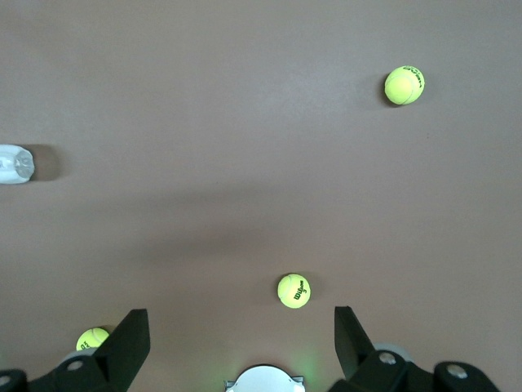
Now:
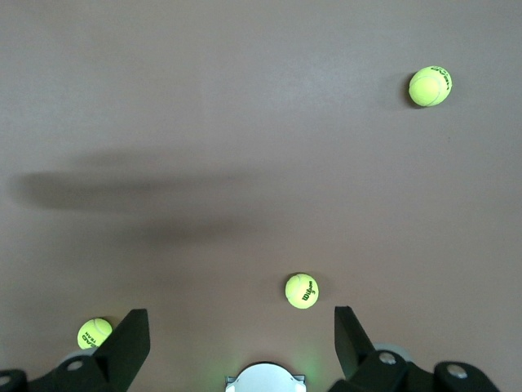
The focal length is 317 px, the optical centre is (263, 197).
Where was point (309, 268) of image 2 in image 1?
[300, 268]
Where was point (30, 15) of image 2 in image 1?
[22, 39]
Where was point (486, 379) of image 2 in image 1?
on the gripper
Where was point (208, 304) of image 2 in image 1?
[203, 308]
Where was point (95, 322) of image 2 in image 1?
[93, 331]
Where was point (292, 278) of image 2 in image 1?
[284, 278]
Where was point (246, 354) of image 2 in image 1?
[244, 357]
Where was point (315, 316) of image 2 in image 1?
[309, 315]
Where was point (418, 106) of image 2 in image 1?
[395, 105]
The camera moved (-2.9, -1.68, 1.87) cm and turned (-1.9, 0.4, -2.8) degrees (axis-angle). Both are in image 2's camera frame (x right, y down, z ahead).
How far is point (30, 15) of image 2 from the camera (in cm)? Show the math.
Match in image 1: (22, 39)
Lens distortion: small
Corrected for the turn = (22, 39) rotated by (1.9, -0.4, 2.8) degrees = (23, 13)
Disparity in x = 23 − 30 = -7 px, too small to triangulate
Depth by eye ≈ 56.1 cm
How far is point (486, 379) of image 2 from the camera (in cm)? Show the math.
Match in image 1: it moves with the camera, so can't triangulate
Depth by eye ≈ 9.2 cm
